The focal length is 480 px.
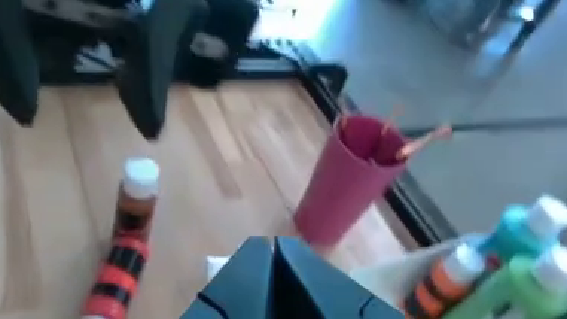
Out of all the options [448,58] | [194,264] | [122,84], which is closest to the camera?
[122,84]

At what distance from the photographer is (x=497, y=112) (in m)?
2.820

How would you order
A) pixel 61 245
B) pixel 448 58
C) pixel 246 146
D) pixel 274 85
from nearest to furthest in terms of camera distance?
1. pixel 61 245
2. pixel 246 146
3. pixel 274 85
4. pixel 448 58

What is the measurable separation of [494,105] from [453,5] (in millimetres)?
952

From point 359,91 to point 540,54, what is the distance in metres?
1.880

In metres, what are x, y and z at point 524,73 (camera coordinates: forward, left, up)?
(3.330, -1.557, 0.554)

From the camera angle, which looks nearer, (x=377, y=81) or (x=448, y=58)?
(x=377, y=81)

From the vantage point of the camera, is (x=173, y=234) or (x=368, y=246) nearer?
(x=173, y=234)

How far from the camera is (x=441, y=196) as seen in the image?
2.116m

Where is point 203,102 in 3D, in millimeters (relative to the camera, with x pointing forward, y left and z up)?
(631, 106, 75)

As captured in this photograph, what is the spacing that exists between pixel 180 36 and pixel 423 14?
358.4cm

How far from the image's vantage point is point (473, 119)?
105.55 inches

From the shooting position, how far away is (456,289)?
0.436m

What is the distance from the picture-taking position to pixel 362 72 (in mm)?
2657

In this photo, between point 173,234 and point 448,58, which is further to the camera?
point 448,58

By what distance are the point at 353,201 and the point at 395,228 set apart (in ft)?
0.430

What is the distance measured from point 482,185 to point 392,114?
532mm

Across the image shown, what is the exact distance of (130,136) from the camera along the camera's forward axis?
1.773ft

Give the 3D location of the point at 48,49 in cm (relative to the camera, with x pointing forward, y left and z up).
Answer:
(23.9, 12.1, 5.6)

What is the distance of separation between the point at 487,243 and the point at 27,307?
39.3 cm

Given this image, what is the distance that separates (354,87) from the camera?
2.532m

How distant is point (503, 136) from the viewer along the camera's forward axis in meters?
2.647

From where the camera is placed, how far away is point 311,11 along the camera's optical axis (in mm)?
3005
